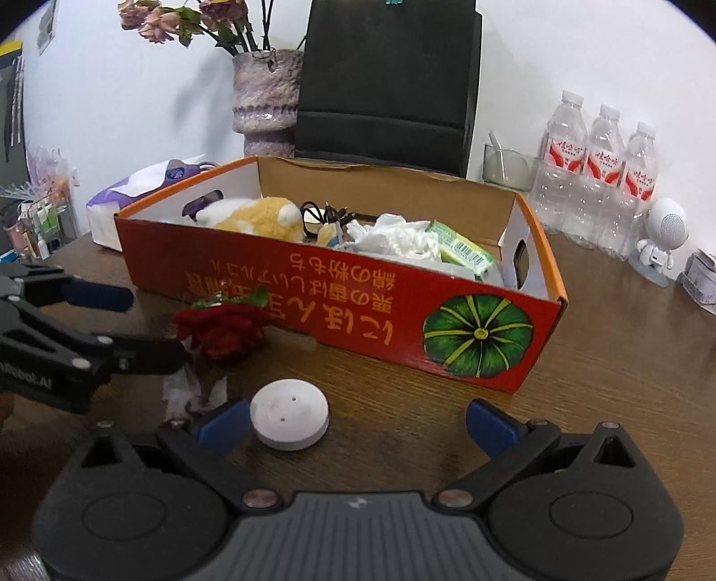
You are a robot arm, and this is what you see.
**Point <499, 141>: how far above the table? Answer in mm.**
116

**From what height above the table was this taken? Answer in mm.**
145

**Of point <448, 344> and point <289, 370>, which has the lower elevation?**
point <289, 370>

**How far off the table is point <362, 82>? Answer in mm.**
177

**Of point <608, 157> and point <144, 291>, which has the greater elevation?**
point <608, 157>

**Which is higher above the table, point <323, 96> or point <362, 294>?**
point <323, 96>

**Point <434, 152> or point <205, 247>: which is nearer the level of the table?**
point <205, 247>

